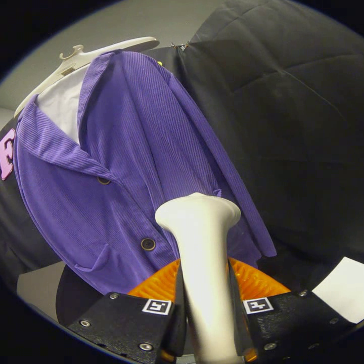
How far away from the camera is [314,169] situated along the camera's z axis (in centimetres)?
41.4

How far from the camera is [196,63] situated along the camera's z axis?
77.3 cm

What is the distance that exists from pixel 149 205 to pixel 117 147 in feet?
0.337

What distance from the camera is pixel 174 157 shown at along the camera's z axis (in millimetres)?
220

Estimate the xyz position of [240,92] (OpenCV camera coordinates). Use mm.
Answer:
(235, -450, 584)

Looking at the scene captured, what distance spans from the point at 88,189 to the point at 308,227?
2.413ft

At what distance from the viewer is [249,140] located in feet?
2.248

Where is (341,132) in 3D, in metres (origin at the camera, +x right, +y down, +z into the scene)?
(0.425, -0.169, 0.275)

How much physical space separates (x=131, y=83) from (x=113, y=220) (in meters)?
0.231

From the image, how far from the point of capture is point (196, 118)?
0.225 m

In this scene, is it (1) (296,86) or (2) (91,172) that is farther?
(1) (296,86)

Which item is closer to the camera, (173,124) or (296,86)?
(173,124)

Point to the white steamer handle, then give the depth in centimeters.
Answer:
(202, 252), 11.6 centimeters

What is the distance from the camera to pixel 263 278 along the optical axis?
0.083 meters

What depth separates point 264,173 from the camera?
674mm

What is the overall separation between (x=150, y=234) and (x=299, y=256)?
0.801 meters

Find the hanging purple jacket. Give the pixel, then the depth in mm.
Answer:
[121, 166], 215 mm

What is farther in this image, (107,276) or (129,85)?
(107,276)

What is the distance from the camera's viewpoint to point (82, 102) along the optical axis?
0.186 meters
